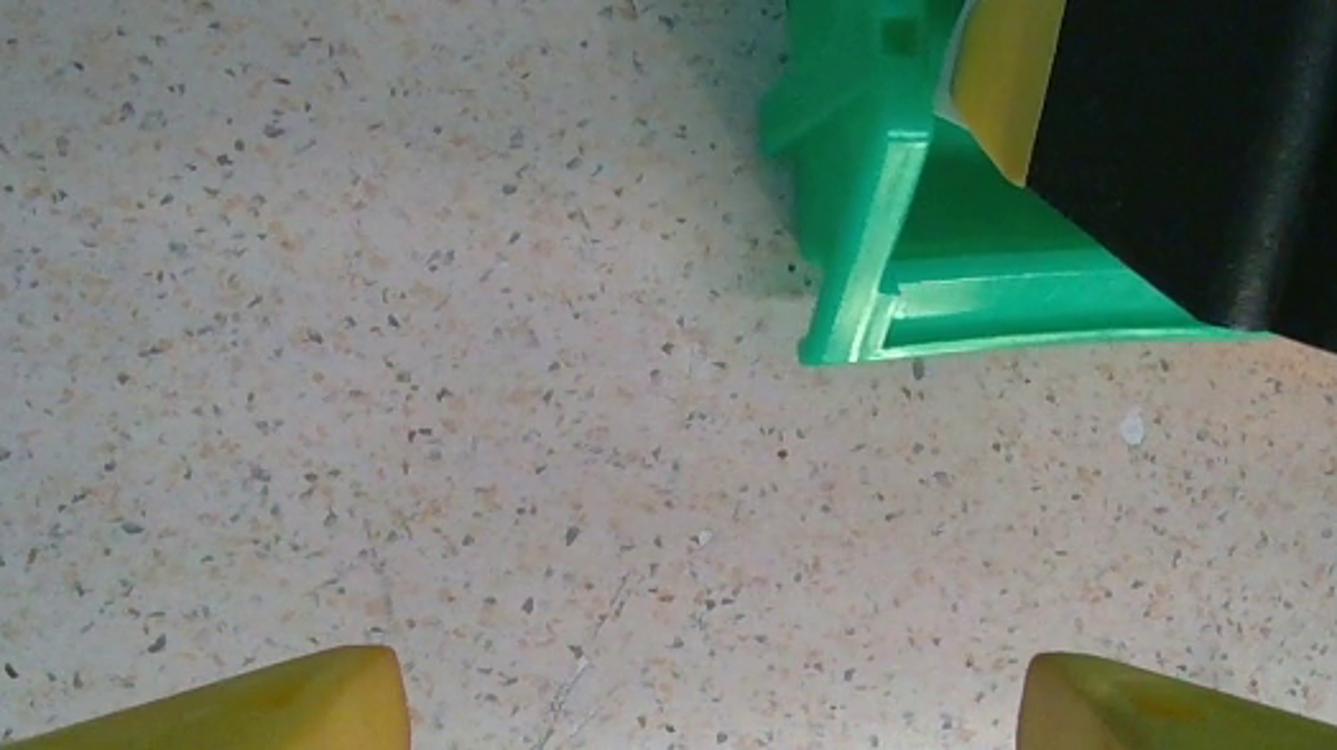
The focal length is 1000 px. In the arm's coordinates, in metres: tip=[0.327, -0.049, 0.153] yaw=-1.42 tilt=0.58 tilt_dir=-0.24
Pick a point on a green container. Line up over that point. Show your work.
Green container: at (942, 258)
Where the gripper would land: (565, 521)
Offset right in the picture ≈ 0.072 m
Offset up in the picture ≈ 0.058 m
Picture right, in the arm's axes = (cos(yaw), sin(yaw)) = (cos(-1.42), sin(-1.42)) = (0.150, -0.989)
Picture up, in the arm's axes = (-sin(yaw), cos(yaw)) = (0.989, 0.150)
Move = offset right * picture right + offset up * picture up = 0.072 * (0.150, -0.989) + 0.058 * (0.989, 0.150) = (0.068, -0.063) m
Target = tip + move = (0.327, -0.049) + (0.068, -0.063) = (0.395, -0.112) m
Distance to move = sqrt(0.068^2 + (-0.063)^2) = 0.093 m
Already lined up (within 0.02 m)? 0.093 >= 0.02, so no
